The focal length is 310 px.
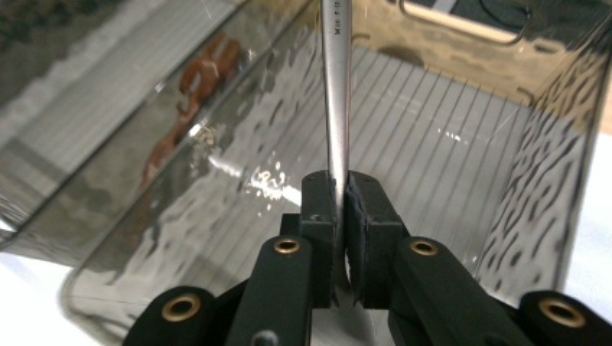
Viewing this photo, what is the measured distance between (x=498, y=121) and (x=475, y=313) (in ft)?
0.696

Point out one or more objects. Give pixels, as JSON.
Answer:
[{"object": "metal utensil handle", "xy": [335, 87]}]

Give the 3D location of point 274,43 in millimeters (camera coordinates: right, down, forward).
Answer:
(-17, -71, 171)

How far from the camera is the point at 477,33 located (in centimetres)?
21.9

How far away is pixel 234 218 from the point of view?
0.200m

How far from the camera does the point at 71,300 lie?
0.370 ft

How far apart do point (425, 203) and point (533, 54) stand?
0.127 meters

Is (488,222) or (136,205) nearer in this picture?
(136,205)

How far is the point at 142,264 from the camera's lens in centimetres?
14.9

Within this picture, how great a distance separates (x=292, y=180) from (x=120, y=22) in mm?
219

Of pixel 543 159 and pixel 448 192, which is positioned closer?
pixel 543 159

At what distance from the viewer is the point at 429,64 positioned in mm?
247

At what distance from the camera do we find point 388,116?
22.9 cm

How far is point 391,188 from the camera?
205mm

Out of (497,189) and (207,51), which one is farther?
(497,189)

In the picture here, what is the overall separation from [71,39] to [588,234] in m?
0.387

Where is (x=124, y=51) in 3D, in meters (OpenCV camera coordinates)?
(-0.160, -0.108, 0.276)

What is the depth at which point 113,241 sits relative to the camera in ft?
0.411
